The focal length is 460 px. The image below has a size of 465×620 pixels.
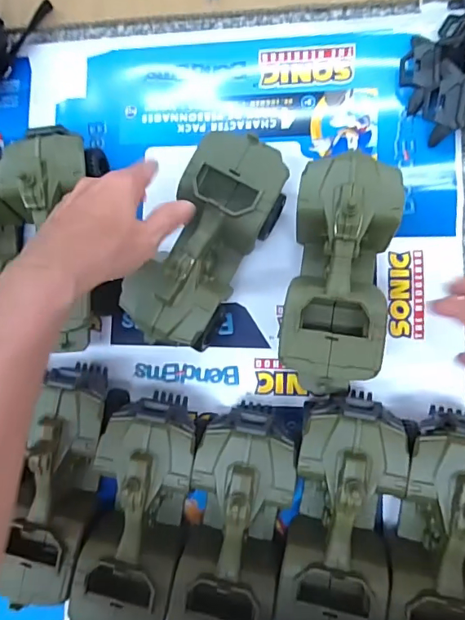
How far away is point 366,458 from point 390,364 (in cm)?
10.1

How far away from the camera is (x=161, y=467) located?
35.6cm

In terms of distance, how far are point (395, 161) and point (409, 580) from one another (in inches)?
13.58

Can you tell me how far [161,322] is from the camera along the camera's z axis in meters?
0.36

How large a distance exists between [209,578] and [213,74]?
44.3 centimetres

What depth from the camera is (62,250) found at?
24.0 centimetres

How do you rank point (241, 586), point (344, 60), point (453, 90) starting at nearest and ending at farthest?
1. point (241, 586)
2. point (453, 90)
3. point (344, 60)

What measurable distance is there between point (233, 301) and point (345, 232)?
12.8 cm

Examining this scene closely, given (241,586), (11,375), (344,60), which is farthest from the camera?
(344,60)

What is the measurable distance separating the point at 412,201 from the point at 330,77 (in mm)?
141

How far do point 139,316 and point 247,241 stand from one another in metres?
0.11

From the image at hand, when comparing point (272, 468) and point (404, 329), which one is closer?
point (272, 468)

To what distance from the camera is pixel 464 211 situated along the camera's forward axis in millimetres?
403

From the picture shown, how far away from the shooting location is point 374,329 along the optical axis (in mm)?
342

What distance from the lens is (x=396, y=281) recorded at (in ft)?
1.33

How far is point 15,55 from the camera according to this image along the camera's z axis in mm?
469

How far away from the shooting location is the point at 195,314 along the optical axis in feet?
1.19

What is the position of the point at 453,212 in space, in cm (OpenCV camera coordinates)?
(19.6, -8.6, 40.3)

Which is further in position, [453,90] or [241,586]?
[453,90]

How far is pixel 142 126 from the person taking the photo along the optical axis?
0.45 m

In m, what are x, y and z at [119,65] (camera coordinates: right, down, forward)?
(-0.114, -0.246, 0.459)

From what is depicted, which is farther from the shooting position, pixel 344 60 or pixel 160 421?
pixel 344 60

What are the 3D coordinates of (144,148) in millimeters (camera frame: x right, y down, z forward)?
(-86, -158, 449)
